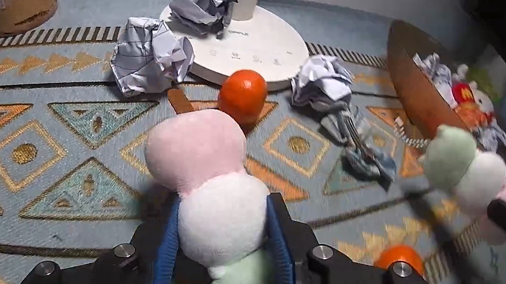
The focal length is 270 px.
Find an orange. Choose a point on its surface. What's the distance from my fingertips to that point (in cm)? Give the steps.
Where the fingertips would meet: at (221, 200), depth ~ 13.1 cm
Orange: at (243, 91), depth ~ 18.3 cm
Forward = object depth - fingertip depth = 18.3 - 13.1 = 5.2 cm
Right of the fingertips ~ 1.5 cm
Down from the fingertips ~ -6.1 cm
Distance = sqrt(forward**2 + right**2 + down**2) = sqrt(5.2**2 + 1.5**2 + (-6.1)**2) = 8.2 cm
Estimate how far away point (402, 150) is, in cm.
24.2
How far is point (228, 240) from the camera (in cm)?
9.9
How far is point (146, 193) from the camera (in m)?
0.156
